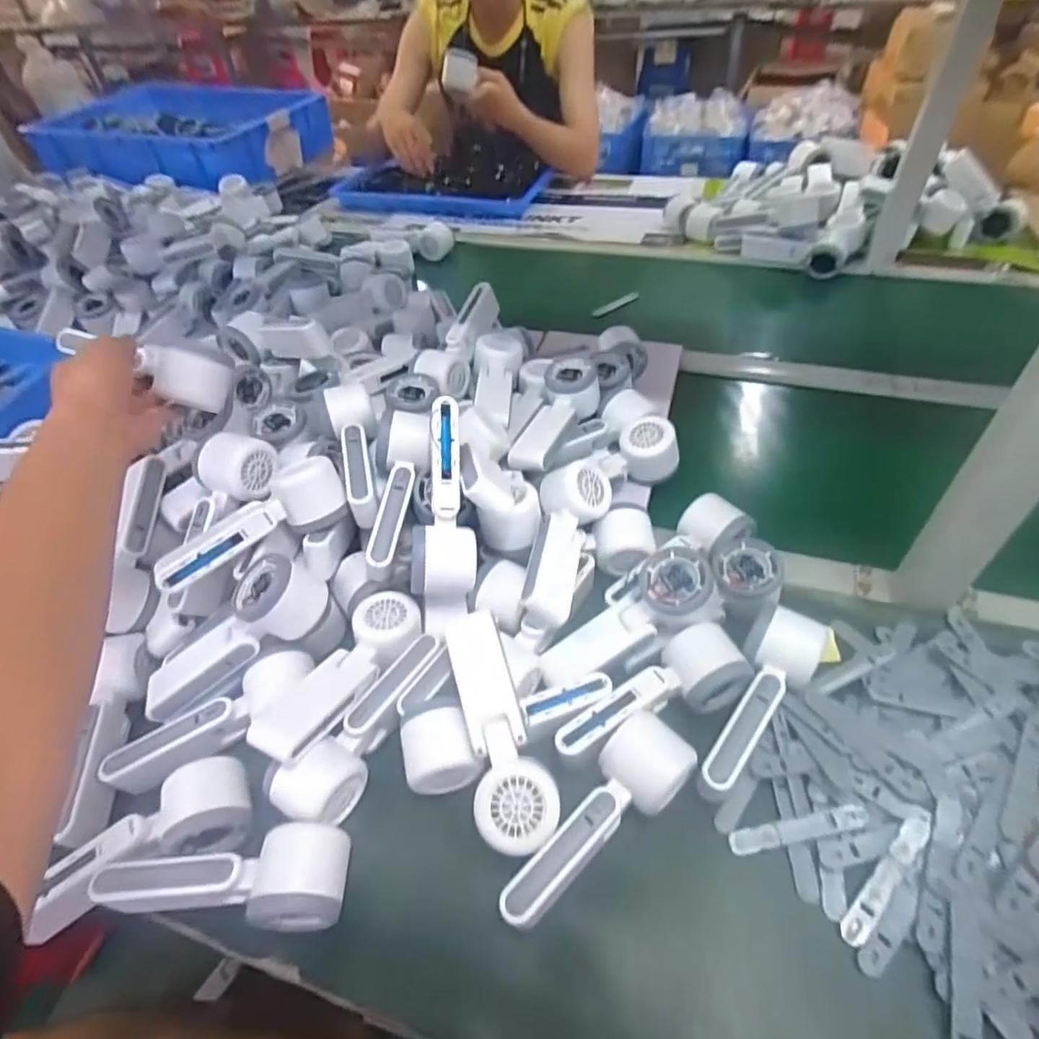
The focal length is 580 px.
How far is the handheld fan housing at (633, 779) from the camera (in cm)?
40.5
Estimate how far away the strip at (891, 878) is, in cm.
38.5
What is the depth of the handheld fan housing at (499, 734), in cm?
42.6
